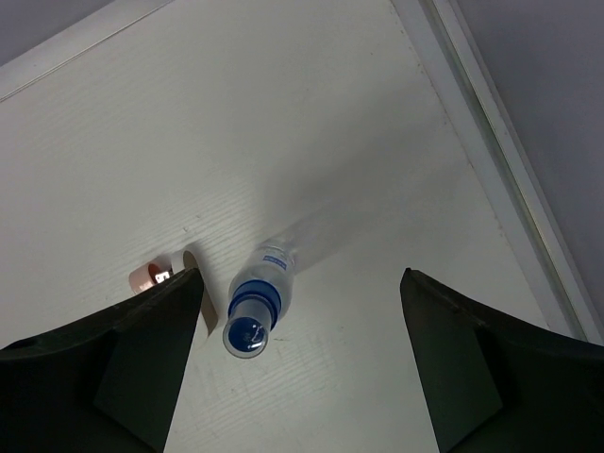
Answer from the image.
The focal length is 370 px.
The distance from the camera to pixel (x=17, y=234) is 26 centimetres.
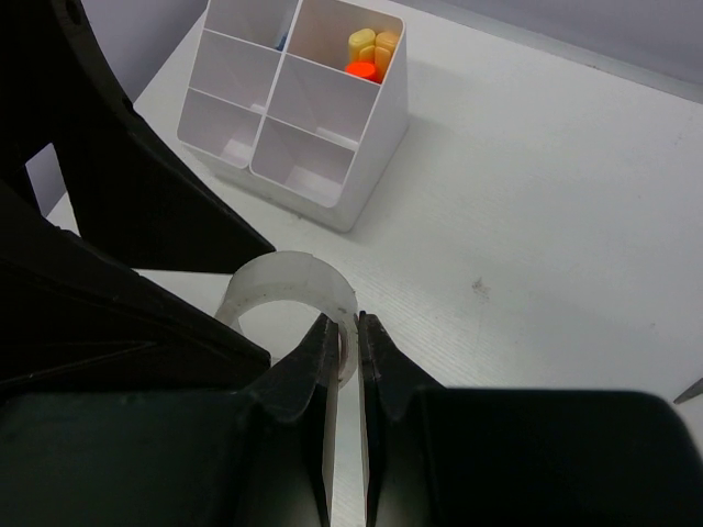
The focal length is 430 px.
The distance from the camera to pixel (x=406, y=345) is 39 centimetres.
